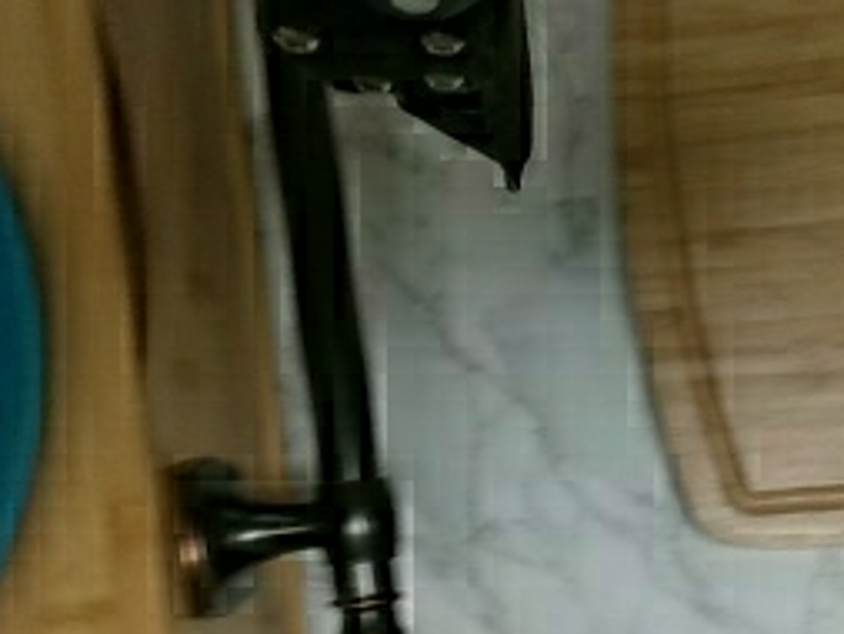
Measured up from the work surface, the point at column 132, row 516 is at 13 cm.
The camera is 43 cm above the work surface.
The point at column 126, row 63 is 11 cm above the work surface.
